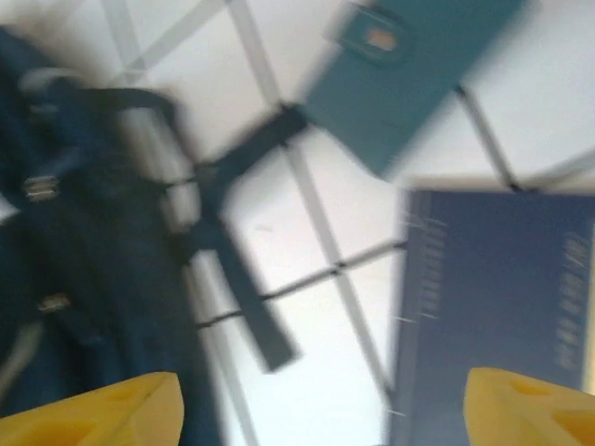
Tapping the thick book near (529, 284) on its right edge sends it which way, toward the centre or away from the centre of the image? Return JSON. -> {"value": "toward the centre"}
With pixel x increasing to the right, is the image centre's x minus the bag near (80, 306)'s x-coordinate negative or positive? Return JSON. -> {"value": "positive"}
